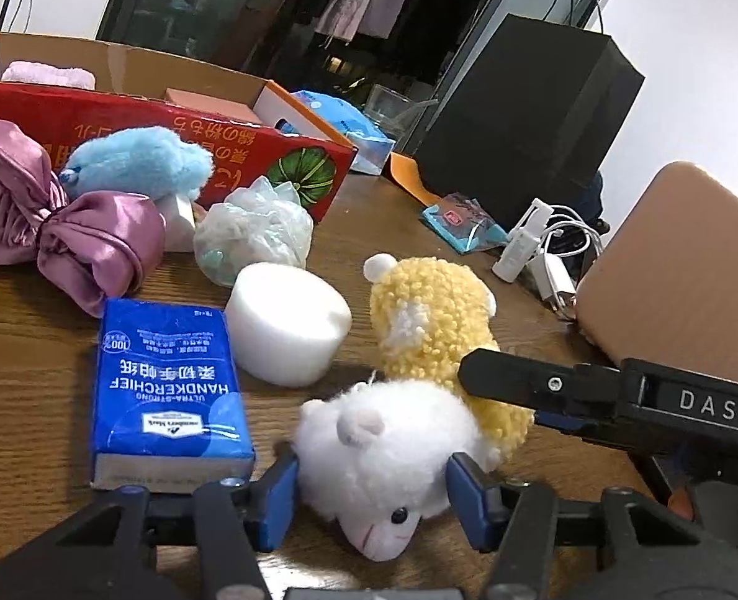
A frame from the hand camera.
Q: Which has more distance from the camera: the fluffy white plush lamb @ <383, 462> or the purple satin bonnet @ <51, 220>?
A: the purple satin bonnet
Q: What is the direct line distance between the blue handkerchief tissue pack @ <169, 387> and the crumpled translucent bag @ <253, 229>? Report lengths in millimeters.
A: 114 millimeters
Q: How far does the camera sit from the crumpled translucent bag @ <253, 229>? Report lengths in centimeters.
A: 23.8 centimeters
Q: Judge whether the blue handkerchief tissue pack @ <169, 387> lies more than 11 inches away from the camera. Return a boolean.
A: false
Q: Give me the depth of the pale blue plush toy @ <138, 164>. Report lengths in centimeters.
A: 19.9 centimeters
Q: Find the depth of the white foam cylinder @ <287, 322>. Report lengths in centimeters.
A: 19.7 centimeters
